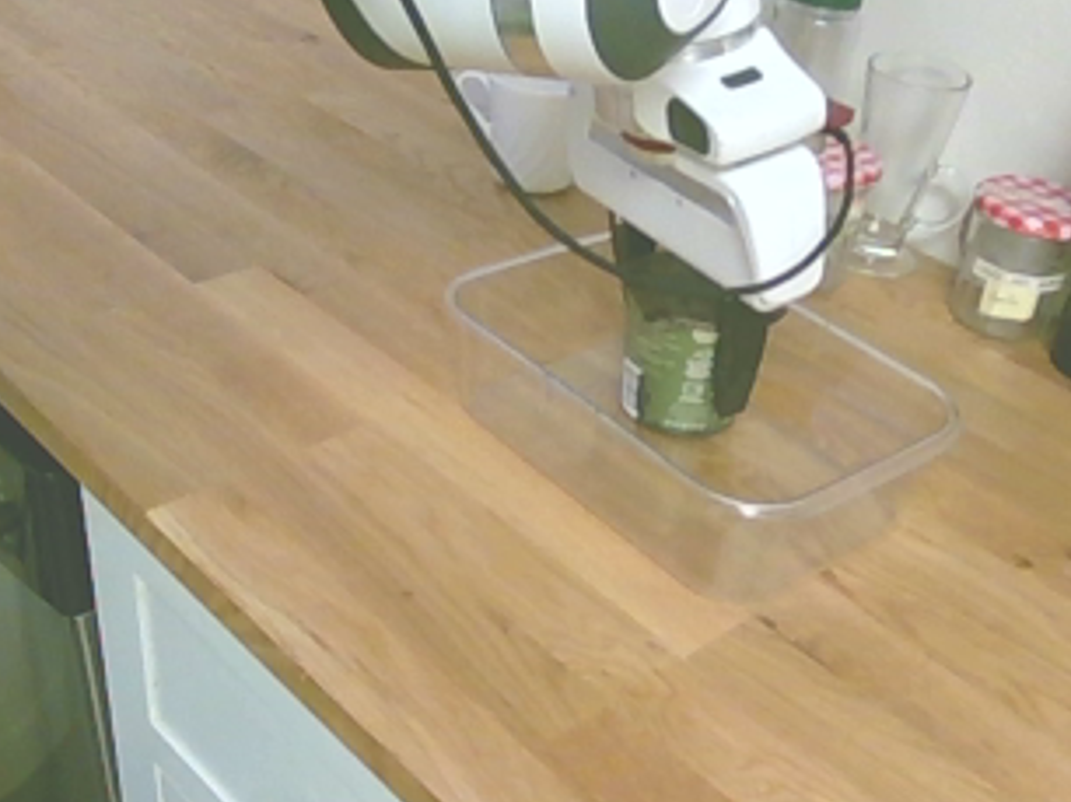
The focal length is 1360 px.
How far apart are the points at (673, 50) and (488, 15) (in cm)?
8.0
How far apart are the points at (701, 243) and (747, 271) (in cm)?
4.2
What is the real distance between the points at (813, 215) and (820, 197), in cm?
0.9
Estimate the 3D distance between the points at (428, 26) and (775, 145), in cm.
17.1
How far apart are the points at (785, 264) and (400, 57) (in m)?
0.209
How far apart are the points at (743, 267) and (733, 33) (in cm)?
11.2
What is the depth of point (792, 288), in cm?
67.9
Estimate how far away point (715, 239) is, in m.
0.698
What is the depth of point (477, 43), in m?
0.592
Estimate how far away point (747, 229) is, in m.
0.657
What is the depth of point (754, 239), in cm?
65.8
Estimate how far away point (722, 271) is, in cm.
70.4
